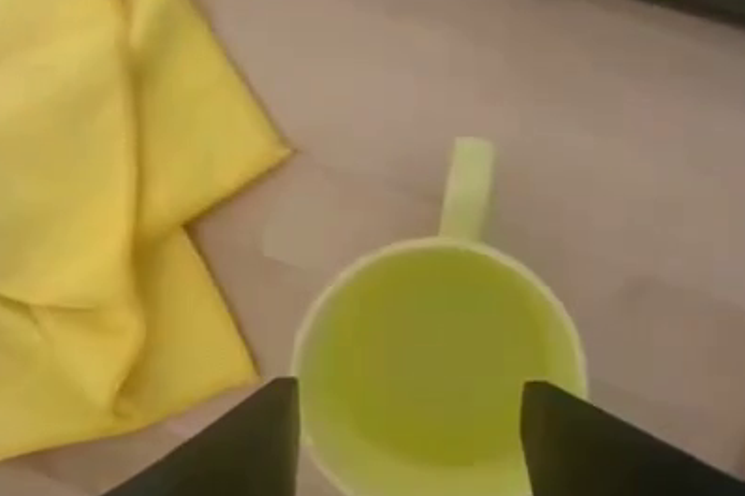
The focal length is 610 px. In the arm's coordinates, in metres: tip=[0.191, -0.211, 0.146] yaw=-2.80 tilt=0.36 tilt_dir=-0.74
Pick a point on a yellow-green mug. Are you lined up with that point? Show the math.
Yellow-green mug: pixel (388, 362)
Spot straight below the gripper: (433, 364)
Gap right in the picture ≈ -0.015 m
Gap up in the picture ≈ 0.000 m
Picture right, in the arm's axes = (cos(yaw), sin(yaw)) = (cos(-2.80), sin(-2.80)) = (-0.942, -0.335)
Picture up, in the arm's axes = (-sin(yaw), cos(yaw)) = (0.335, -0.942)
Move = gap right × picture right + gap up × picture up = -0.015 × (-0.942, -0.335) + 0.000 × (0.335, -0.942) = (0.014, 0.005) m
Target = tip + move = (0.191, -0.211) + (0.014, 0.005) = (0.205, -0.206) m
Length of the move = √(0.014² + 0.005²) = 0.015 m
Lined up (within 0.02 m)? 0.015 < 0.02, so yes
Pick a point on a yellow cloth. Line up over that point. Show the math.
Yellow cloth: pixel (73, 130)
Spot straight below the gripper: (433, 364)
Gap right in the picture ≈ -0.156 m
Gap up in the picture ≈ 0.096 m
Picture right, in the arm's axes = (cos(yaw), sin(yaw)) = (cos(-2.80), sin(-2.80)) = (-0.942, -0.335)
Picture up, in the arm's axes = (-sin(yaw), cos(yaw)) = (0.335, -0.942)
Move = gap right × picture right + gap up × picture up = -0.156 × (-0.942, -0.335) + 0.096 × (0.335, -0.942) = (0.179, -0.038) m
Target = tip + move = (0.191, -0.211) + (0.179, -0.038) = (0.370, -0.249) m
Length of the move = √(0.179² + (-0.038)²) = 0.183 m
Lined up before moving (within 0.02 m)? 0.183 ≥ 0.02, so no
